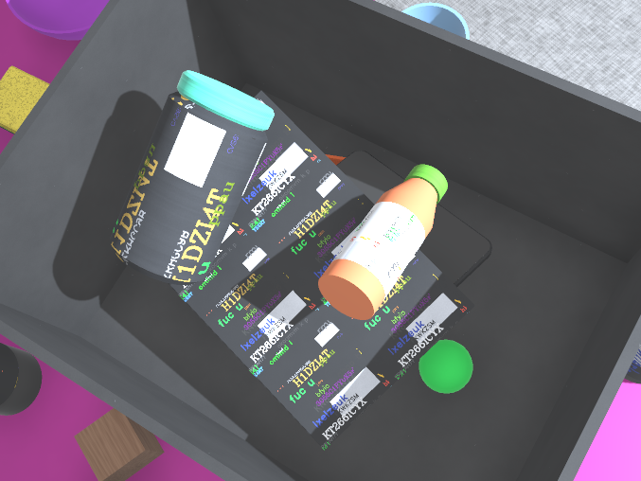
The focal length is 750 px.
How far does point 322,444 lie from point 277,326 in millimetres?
95

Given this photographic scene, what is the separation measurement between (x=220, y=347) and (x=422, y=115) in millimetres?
263

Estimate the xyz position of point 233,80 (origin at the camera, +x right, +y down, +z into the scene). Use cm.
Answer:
(-8.2, -15.0, 71.1)

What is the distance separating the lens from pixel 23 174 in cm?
51.2

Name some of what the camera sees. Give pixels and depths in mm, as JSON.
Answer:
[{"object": "bottle", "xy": [383, 244], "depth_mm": 499}, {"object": "jar", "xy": [190, 180], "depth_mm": 496}, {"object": "book", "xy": [288, 303], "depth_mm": 569}, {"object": "cube", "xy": [117, 447], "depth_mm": 600}]

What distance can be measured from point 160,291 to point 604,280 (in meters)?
0.39

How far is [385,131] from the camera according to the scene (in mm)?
653

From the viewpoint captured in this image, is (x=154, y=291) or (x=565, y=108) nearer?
(x=565, y=108)

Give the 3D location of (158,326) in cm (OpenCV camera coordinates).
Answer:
(-14.5, 7.7, 67.1)

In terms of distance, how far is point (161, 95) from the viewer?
615mm

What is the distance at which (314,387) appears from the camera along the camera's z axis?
56.5 centimetres

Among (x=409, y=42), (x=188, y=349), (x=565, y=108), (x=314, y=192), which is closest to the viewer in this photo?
(x=565, y=108)

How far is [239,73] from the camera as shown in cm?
71.4

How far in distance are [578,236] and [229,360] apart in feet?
1.03

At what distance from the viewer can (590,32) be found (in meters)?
1.47

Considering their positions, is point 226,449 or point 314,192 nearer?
point 226,449

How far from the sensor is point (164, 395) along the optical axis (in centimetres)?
60.0

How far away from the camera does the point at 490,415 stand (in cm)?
60.6
